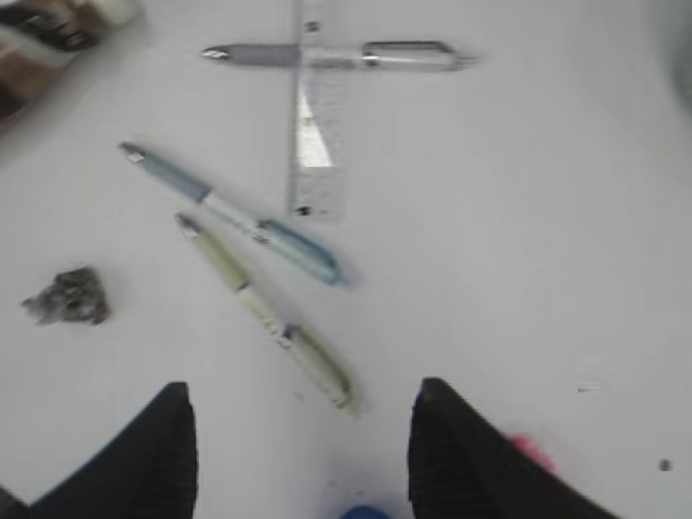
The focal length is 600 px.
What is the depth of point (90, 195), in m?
0.343
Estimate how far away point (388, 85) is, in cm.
33.2
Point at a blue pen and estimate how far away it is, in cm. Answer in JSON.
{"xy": [266, 232], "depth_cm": 32.9}
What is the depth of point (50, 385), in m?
0.347
